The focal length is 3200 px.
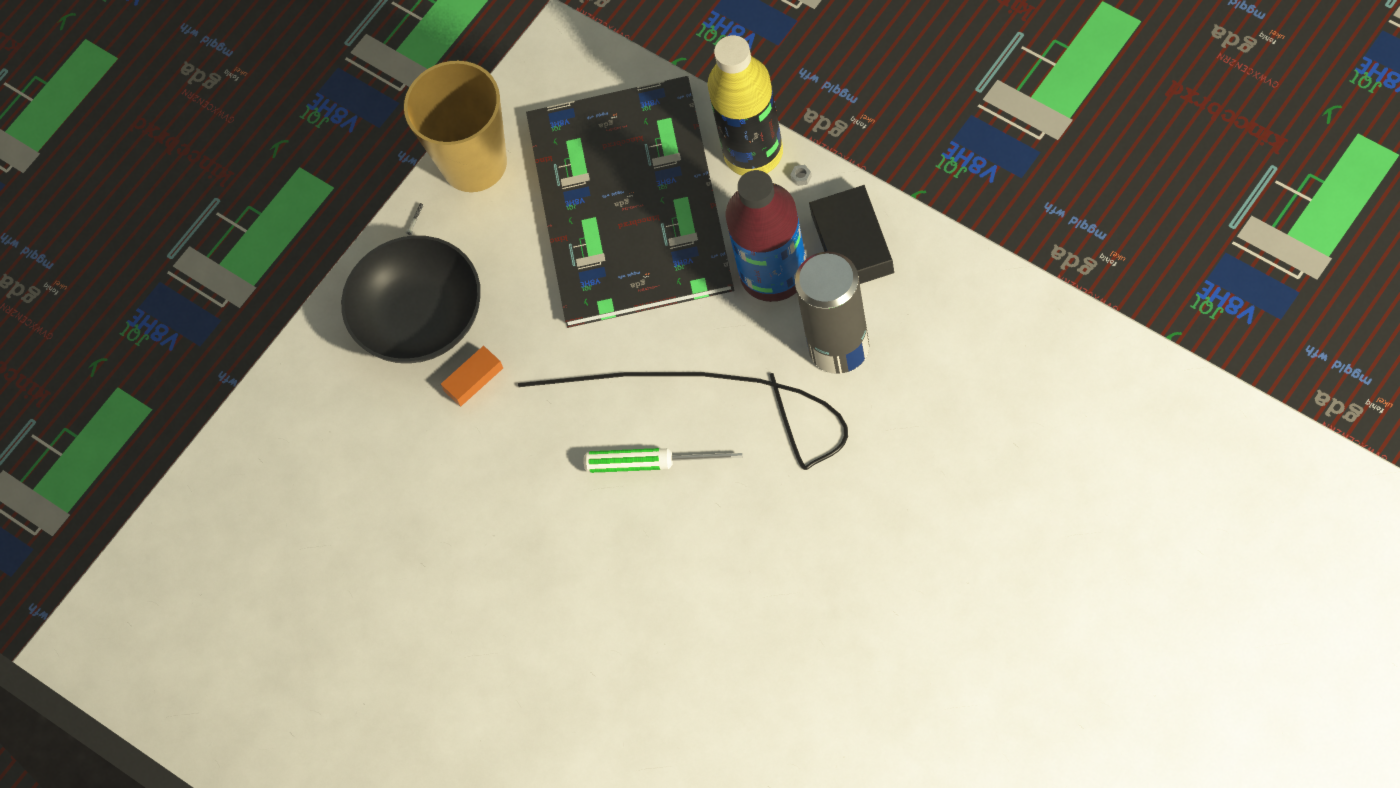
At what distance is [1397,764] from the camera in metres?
2.564

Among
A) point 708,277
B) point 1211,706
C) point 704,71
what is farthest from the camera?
point 704,71

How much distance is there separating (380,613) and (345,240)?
37.12 inches

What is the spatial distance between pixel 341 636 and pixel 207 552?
5.85 inches

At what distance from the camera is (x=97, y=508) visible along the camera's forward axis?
3483 mm

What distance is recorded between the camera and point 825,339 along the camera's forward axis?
271.1cm

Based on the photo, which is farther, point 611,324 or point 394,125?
point 394,125

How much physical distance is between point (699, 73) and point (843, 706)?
117.3cm

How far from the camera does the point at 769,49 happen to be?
3.632 meters

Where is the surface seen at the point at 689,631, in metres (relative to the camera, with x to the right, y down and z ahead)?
(-0.009, 0.200, 2.687)

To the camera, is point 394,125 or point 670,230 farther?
point 394,125

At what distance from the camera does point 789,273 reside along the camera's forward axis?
9.108ft

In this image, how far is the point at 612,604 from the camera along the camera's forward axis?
2.706m

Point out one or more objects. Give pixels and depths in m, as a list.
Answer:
- bottle (765, 237): 2.712 m
- nut (801, 170): 2.861 m

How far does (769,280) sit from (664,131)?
20.0 cm

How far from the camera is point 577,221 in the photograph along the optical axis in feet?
9.374

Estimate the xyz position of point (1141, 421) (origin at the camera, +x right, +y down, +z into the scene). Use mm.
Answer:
(376, 23, 2720)

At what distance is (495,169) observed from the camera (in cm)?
287.6
